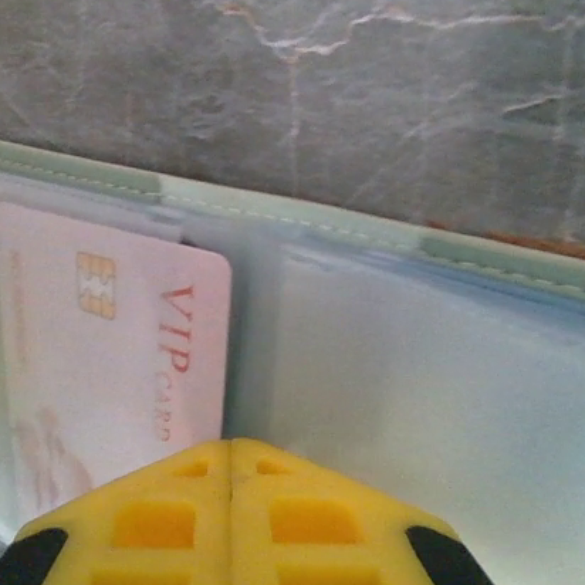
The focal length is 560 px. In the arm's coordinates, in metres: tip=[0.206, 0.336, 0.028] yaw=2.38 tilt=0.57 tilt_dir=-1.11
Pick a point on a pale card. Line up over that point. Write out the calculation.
Pale card: pixel (108, 347)
Where the gripper would land: (264, 436)
Gap right in the image ≈ -0.032 m
Gap up in the image ≈ 0.013 m
Image right, in the arm's axes = (cos(yaw), sin(yaw)) = (cos(2.38), sin(2.38)) = (-0.724, 0.690)
Image up, in the arm's axes = (-sin(yaw), cos(yaw)) = (-0.690, -0.724)
Move = gap right × image right + gap up × image up = -0.032 × (-0.724, 0.690) + 0.013 × (-0.690, -0.724) = (0.014, -0.031) m
Goal = tip + move = (0.206, 0.336) + (0.014, -0.031) = (0.220, 0.305) m
Distance to move = √(0.014² + (-0.031)²) = 0.034 m
Lined up already (within 0.02 m)? 0.034 ≥ 0.02, so no
